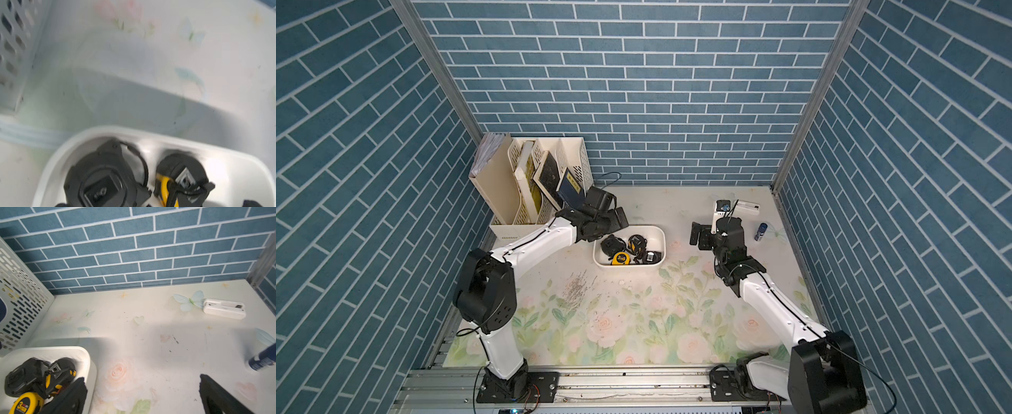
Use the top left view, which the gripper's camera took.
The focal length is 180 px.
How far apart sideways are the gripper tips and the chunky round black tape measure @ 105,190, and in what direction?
Just about 4.7 cm to the left.

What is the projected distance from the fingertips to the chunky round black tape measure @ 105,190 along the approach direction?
Something like 5.3 cm.

